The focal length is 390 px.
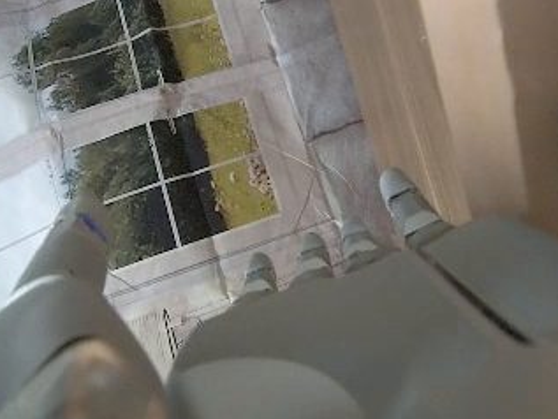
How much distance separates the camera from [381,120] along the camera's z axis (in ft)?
1.397

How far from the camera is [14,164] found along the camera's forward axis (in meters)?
0.480

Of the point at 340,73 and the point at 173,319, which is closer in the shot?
the point at 173,319

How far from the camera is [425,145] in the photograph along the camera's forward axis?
1.060ft

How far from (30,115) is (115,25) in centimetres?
15.6

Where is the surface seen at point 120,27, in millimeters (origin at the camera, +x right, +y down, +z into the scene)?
(-216, -228, 504)

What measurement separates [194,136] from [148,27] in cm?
15.8

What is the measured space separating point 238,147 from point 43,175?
0.812 ft

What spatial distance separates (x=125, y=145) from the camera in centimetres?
46.8

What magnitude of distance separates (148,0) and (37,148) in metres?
0.234

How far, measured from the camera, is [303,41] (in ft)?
1.697

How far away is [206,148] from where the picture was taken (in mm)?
482

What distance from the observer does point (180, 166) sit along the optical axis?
0.472 metres

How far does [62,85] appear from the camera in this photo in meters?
0.481

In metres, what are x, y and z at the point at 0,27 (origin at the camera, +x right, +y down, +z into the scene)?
(-0.384, -0.231, 0.499)

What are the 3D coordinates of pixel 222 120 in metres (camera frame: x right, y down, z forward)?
(-0.074, -0.106, 0.493)

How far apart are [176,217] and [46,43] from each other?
29.1 cm

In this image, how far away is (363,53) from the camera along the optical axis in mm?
417

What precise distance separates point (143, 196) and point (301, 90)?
0.238m
